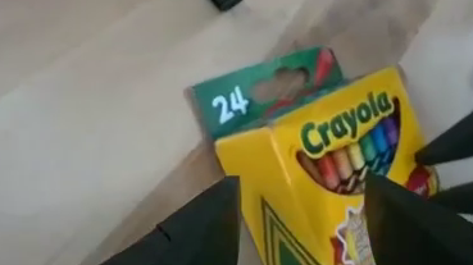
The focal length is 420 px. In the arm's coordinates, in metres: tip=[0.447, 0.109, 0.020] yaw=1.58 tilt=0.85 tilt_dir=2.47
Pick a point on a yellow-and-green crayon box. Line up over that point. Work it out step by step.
Yellow-and-green crayon box: at (304, 141)
Spot straight below the gripper: (285, 192)
Error right in the picture ≈ 0.006 m
Error up in the picture ≈ 0.016 m
Picture right, in the arm's axes = (cos(yaw), sin(yaw)) = (cos(1.58), sin(1.58)) = (-0.009, 1.000)
Picture up, in the arm's axes = (-sin(yaw), cos(yaw)) = (-1.000, -0.009)
Move = error right × picture right + error up × picture up = 0.006 × (-0.009, 1.000) + 0.016 × (-1.000, -0.009) = (-0.016, 0.006) m
Goal = tip + move = (0.447, 0.109) + (-0.016, 0.006) = (0.431, 0.115) m
Distance to move = √((-0.016)² + 0.006²) = 0.017 m
Lined up already (within 0.02 m)? 0.017 < 0.02, so yes
